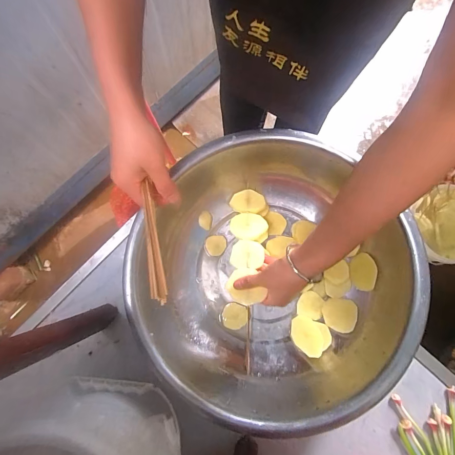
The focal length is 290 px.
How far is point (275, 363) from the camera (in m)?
0.370
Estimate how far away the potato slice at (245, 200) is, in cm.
48.4
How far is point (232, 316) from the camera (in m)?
0.480
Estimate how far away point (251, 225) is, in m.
0.470
